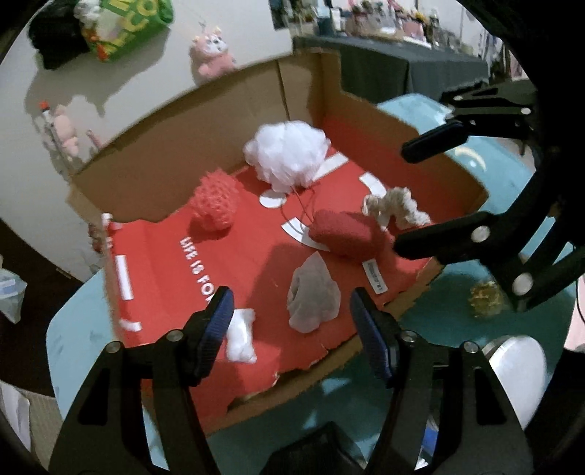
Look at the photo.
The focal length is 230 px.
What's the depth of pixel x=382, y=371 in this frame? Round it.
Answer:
0.06 m
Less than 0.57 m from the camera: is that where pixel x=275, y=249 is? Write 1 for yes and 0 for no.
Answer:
1
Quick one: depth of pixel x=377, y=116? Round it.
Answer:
0.24 m
